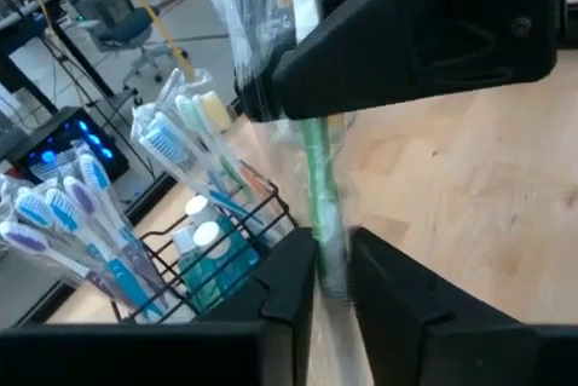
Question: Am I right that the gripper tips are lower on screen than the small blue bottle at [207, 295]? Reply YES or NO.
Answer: NO

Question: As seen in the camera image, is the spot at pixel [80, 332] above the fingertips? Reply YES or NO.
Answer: NO

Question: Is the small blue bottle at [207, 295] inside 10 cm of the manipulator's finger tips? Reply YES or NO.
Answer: NO

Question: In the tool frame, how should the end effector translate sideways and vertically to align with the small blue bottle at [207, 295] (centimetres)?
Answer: left 7.9, then down 14.5

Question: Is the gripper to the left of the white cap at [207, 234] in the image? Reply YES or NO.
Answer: NO

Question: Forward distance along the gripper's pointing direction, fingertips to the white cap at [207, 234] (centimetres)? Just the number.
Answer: 17.1

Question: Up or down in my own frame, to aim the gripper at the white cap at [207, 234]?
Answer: down

